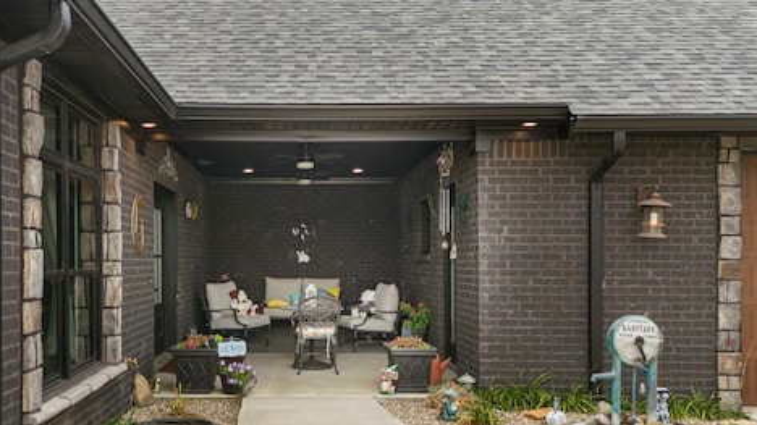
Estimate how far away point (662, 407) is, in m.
5.752
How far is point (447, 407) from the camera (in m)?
5.891
